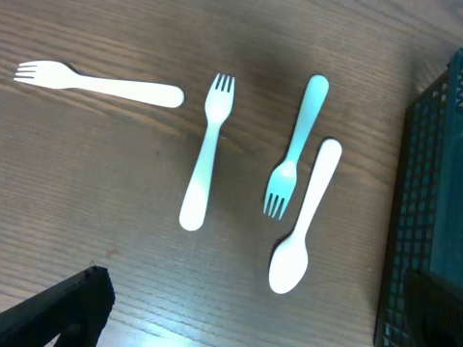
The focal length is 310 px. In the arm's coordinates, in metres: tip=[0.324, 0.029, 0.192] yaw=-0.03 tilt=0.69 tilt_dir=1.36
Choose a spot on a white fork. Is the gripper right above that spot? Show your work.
White fork: pixel (46, 73)
Spot straight below the gripper: (220, 256)
Gap right in the image ≈ -0.172 m
Gap up in the image ≈ 0.169 m
Image right, in the arm's axes = (cos(yaw), sin(yaw)) = (cos(-0.03), sin(-0.03)) = (1.000, -0.030)
Image up, in the arm's axes = (-sin(yaw), cos(yaw)) = (0.030, 1.000)
Move = gap right * image right + gap up * image up = -0.172 * (1.000, -0.030) + 0.169 * (0.030, 1.000) = (-0.167, 0.174) m
Target = tip + move = (0.324, 0.029) + (-0.167, 0.174) = (0.157, 0.203) m
Distance to move = sqrt((-0.167)^2 + 0.174^2) = 0.241 m
Lined up (within 0.02 m)? 0.241 >= 0.02, so no
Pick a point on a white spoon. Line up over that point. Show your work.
White spoon: pixel (288, 259)
Spot straight below the gripper: (220, 256)
Gap right in the image ≈ 0.063 m
Gap up in the image ≈ -0.002 m
Image right, in the arm's axes = (cos(yaw), sin(yaw)) = (cos(-0.03), sin(-0.03)) = (1.000, -0.030)
Image up, in the arm's axes = (-sin(yaw), cos(yaw)) = (0.030, 1.000)
Move = gap right * image right + gap up * image up = 0.063 * (1.000, -0.030) + (-0.002) * (0.030, 1.000) = (0.063, -0.004) m
Target = tip + move = (0.324, 0.029) + (0.063, -0.004) = (0.387, 0.025) m
Distance to move = sqrt(0.063^2 + (-0.004)^2) = 0.063 m
Already lined up (within 0.02 m)? 0.063 >= 0.02, so no
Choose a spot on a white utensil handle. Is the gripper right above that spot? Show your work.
White utensil handle: pixel (330, 153)
Spot straight below the gripper: (220, 256)
Gap right in the image ≈ 0.108 m
Gap up in the image ≈ 0.102 m
Image right, in the arm's axes = (cos(yaw), sin(yaw)) = (cos(-0.03), sin(-0.03)) = (1.000, -0.030)
Image up, in the arm's axes = (-sin(yaw), cos(yaw)) = (0.030, 1.000)
Move = gap right * image right + gap up * image up = 0.108 * (1.000, -0.030) + 0.102 * (0.030, 1.000) = (0.111, 0.099) m
Target = tip + move = (0.324, 0.029) + (0.111, 0.099) = (0.435, 0.128) m
Distance to move = sqrt(0.111^2 + 0.099^2) = 0.149 m
Lined up (within 0.02 m)? 0.149 >= 0.02, so no
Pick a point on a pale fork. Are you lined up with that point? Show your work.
Pale fork: pixel (220, 97)
Spot straight below the gripper: (220, 256)
Gap right in the image ≈ -0.006 m
Gap up in the image ≈ 0.154 m
Image right, in the arm's axes = (cos(yaw), sin(yaw)) = (cos(-0.03), sin(-0.03)) = (1.000, -0.030)
Image up, in the arm's axes = (-sin(yaw), cos(yaw)) = (0.030, 1.000)
Move = gap right * image right + gap up * image up = -0.006 * (1.000, -0.030) + 0.154 * (0.030, 1.000) = (-0.001, 0.154) m
Target = tip + move = (0.324, 0.029) + (-0.001, 0.154) = (0.323, 0.183) m
Distance to move = sqrt((-0.001)^2 + 0.154^2) = 0.154 m
Lined up (within 0.02 m)? 0.154 >= 0.02, so no
